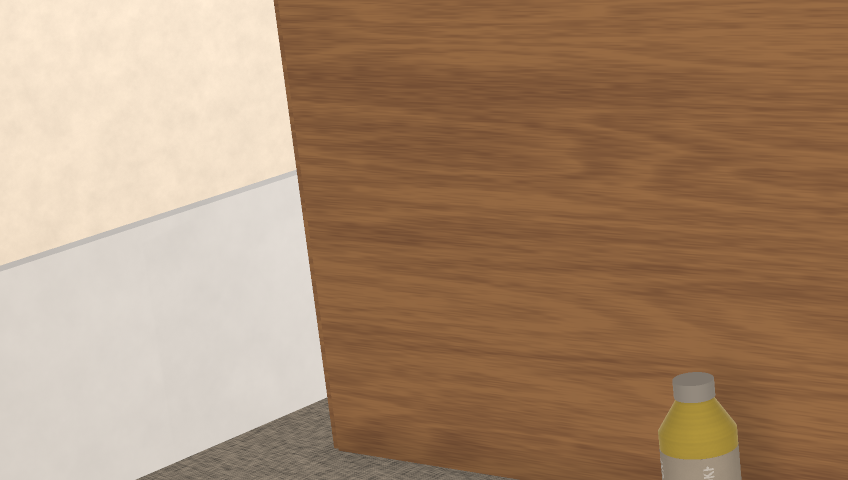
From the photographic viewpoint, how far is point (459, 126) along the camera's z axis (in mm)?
1623

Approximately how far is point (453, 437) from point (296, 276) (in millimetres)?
577

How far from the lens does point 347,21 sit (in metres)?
1.662

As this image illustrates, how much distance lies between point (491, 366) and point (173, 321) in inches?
22.26

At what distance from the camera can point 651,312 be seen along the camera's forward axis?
1.563 metres

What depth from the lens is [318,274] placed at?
1.757m

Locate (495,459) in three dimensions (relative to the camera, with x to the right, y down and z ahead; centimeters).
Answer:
(5.9, 18.0, 169.6)

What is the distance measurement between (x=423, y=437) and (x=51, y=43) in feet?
9.802

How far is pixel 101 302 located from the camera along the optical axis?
2073 mm

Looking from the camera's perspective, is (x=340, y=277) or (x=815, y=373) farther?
(x=340, y=277)

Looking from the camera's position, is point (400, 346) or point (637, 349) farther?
point (400, 346)

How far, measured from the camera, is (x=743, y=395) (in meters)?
1.534

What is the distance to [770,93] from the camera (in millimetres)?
1451

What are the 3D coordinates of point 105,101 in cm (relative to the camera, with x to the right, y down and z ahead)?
(-71.5, -31.1, 464.6)

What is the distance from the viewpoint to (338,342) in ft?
5.792

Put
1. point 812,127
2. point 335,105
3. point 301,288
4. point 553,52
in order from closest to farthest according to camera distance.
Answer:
point 812,127 → point 553,52 → point 335,105 → point 301,288

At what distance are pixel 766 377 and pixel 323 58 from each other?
17.68 inches

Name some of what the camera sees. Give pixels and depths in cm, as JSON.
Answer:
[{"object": "bottle", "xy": [698, 433], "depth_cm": 148.2}]
